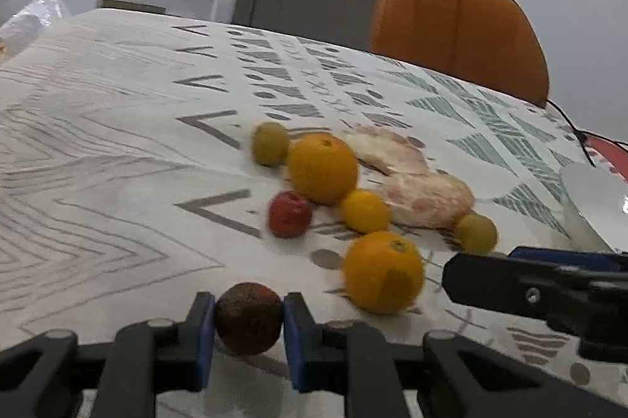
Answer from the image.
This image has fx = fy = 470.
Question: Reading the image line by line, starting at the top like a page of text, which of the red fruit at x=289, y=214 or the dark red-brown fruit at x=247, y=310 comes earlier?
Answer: The red fruit.

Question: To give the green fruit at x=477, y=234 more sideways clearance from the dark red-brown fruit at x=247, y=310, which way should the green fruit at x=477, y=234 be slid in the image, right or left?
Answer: Right.

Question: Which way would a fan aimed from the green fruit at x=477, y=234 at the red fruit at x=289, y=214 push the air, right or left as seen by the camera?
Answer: Left.

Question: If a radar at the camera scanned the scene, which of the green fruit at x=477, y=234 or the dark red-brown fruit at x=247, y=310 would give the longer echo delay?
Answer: The green fruit.

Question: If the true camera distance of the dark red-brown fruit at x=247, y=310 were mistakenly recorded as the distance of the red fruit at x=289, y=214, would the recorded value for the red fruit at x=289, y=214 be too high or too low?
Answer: Too low.

